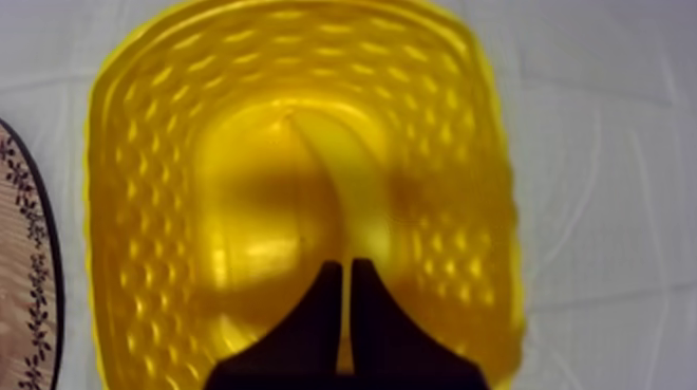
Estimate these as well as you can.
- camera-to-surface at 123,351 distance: 15 cm
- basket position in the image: 133,209
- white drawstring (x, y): not visible
